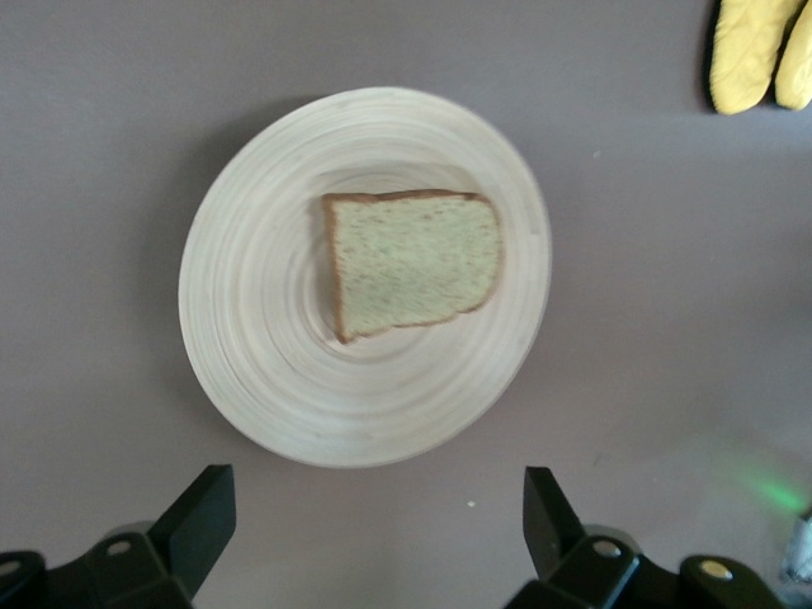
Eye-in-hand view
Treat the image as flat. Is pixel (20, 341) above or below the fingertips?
above

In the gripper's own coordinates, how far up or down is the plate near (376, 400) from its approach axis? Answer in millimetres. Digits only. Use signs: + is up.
-42

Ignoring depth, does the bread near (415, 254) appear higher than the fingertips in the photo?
yes

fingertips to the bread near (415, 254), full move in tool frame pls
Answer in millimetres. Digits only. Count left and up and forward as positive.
-14, 86, 237

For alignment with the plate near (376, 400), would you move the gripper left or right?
left

